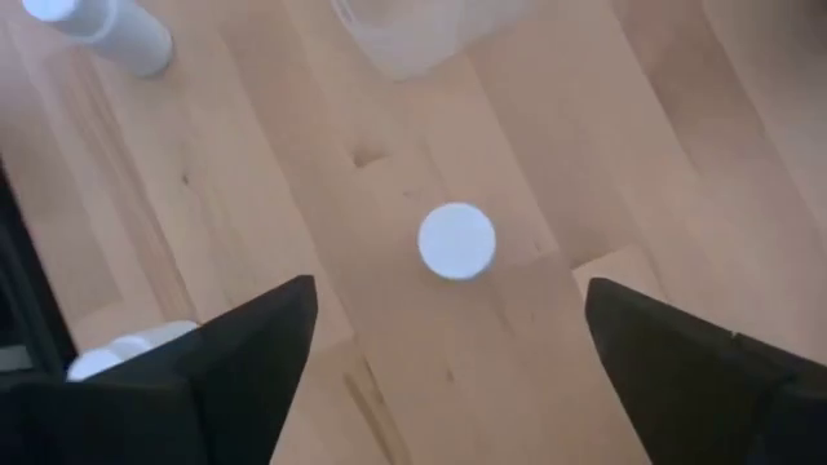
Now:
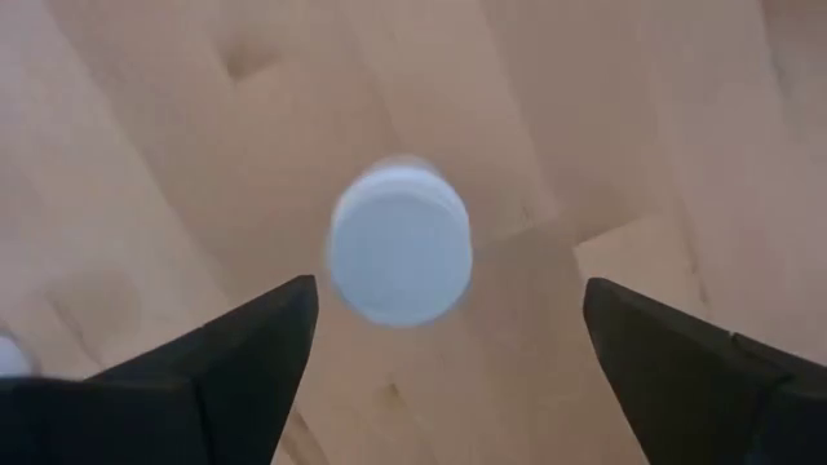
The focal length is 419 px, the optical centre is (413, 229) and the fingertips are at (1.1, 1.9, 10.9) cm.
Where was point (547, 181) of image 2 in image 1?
[548, 225]
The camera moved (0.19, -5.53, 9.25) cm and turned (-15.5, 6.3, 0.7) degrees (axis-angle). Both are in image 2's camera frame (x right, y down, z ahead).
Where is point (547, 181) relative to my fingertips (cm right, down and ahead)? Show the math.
Match in image 1: (548, 225)
Lens distortion: small
With the camera's turn undone = (548, 225) rotated by (15.5, -6.3, -0.7) degrees = (502, 109)
Parallax in y = 109 - 181 = -72 px
Pixels from centre = 109 - 229 = -120 px
Depth = (focal length * move down - pixels from centre * move ahead) / parallax = (419 * (-5.53) - (-120) * 9.25) / (-72) = (-2317.07 - (-1110)) / (-72) = -1207.07 / (-72) = 16.8 cm
Right of the camera = (x - centre x) * depth / focal length = (547 - 413) * 16.8 / 419 = 5.4 cm
Down from the camera = (y - centre y) * depth / focal length = (181 - 229) * 16.8 / 419 = -1.9 cm
Offset = (right, down, depth) - fingertips = (5.4, -1.9, 16.8) - (1.1, 1.9, 10.9) = (4.3, -3.8, 5.9) cm
Would the fingertips close on that exact spot? no
